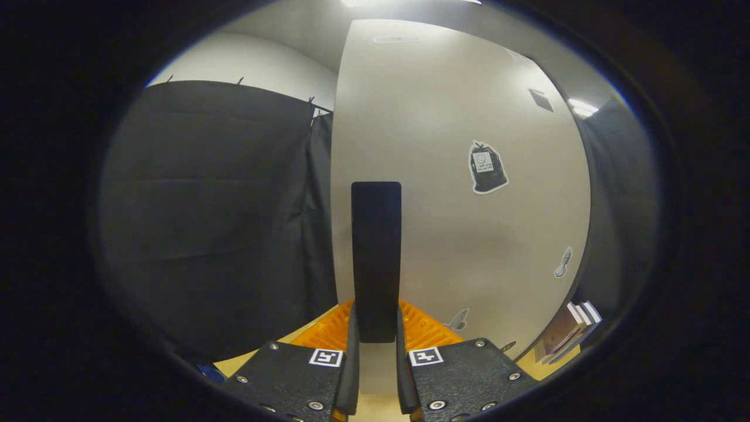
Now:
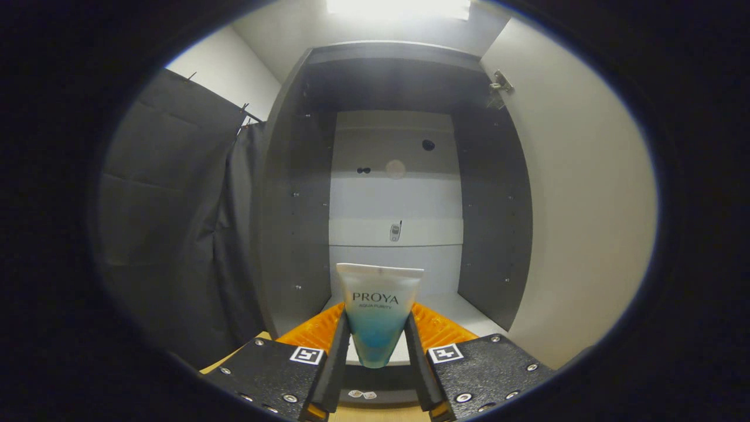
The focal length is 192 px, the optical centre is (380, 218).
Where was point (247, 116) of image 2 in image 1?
[316, 108]
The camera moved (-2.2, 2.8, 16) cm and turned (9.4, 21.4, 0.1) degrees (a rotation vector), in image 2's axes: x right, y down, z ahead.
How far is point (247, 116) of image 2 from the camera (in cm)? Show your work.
Match in image 1: (316, 108)
Lens distortion: too large to triangulate
Depth ≈ 83.8 cm
